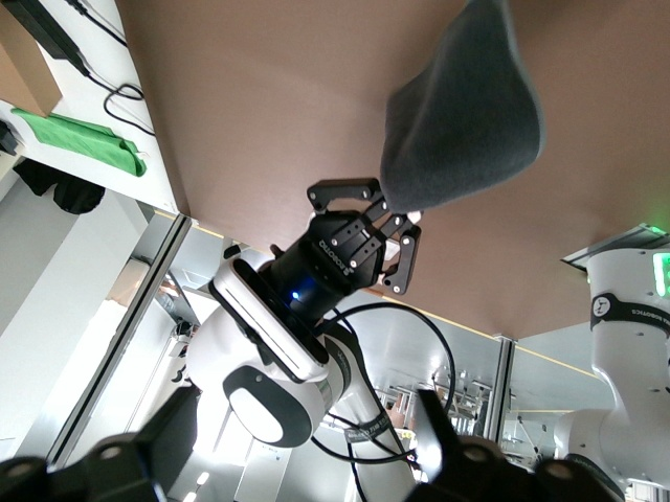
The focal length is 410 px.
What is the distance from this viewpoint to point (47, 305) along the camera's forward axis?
2243mm

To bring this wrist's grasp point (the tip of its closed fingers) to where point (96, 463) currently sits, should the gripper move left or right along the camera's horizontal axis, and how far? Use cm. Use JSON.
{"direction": "left", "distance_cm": 5.1}

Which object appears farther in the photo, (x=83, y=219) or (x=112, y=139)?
(x=83, y=219)

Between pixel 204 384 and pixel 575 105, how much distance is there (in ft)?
1.866

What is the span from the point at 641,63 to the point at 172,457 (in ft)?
1.894

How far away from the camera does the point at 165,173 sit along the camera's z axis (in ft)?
3.476

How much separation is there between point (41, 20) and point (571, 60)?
796mm

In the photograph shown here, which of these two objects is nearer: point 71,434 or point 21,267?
point 71,434

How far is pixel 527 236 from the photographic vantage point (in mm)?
803

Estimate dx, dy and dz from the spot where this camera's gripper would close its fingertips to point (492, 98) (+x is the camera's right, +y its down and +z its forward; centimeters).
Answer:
(12.3, -17.1, 12.7)

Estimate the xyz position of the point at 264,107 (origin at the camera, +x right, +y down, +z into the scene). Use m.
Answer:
(-0.130, -0.257, 0.714)

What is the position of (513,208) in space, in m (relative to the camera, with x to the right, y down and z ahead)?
(0.322, -0.081, 0.739)

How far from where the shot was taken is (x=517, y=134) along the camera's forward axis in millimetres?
285

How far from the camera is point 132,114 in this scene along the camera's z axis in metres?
0.863

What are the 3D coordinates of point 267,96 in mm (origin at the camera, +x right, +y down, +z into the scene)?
(-120, -266, 689)

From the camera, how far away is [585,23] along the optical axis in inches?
16.97

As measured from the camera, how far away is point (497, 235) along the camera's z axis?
83.6 centimetres

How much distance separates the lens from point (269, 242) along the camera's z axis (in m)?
1.263

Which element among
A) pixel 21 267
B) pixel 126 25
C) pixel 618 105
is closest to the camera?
pixel 618 105

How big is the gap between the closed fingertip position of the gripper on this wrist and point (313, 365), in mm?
220

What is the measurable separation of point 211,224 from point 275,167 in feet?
1.596

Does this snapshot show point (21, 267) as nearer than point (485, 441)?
No

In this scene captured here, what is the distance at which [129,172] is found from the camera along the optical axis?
1.061 m

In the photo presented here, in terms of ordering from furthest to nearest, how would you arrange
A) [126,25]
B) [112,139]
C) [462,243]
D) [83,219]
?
[83,219], [112,139], [462,243], [126,25]

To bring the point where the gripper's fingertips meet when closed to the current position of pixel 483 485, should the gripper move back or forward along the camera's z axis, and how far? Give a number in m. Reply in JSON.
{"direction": "back", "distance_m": 0.068}

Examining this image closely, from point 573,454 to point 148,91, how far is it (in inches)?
39.64

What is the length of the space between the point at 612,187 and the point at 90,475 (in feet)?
2.401
